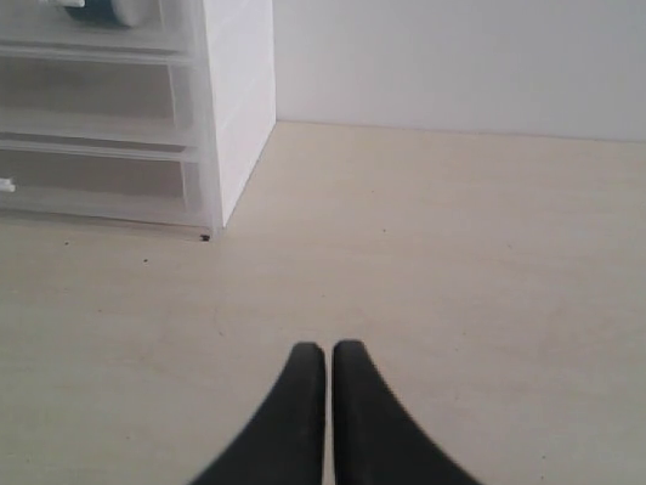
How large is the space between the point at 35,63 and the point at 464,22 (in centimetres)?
39.3

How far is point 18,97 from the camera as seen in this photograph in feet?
1.476

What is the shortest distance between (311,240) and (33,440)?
0.784ft

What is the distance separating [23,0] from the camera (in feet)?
1.349

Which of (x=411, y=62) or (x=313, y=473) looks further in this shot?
(x=411, y=62)

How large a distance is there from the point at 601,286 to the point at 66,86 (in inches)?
16.54

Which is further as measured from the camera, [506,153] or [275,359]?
[506,153]

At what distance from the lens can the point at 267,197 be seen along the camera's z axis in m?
0.541

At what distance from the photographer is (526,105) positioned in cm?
63.2

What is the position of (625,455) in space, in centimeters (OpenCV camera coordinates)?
(16.0, 11.2, 32.1)

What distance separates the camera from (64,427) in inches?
13.16

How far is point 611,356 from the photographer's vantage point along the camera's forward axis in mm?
381

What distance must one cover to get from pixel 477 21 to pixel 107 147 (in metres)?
0.374

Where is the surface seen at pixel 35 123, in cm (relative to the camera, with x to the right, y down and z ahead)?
(-21.7, -9.0, 45.7)

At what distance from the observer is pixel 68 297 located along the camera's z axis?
1.393 feet

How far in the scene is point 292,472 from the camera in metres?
0.073

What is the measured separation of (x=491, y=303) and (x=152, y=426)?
0.774ft

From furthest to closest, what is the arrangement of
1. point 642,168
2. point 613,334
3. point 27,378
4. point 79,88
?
point 642,168, point 79,88, point 613,334, point 27,378

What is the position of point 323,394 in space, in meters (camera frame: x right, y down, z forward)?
(0.000, 0.024, 0.096)

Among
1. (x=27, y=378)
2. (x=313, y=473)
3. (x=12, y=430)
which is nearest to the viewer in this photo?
(x=313, y=473)

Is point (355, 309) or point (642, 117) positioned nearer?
point (355, 309)

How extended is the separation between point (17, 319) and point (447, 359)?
282 millimetres

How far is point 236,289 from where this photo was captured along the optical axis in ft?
1.419
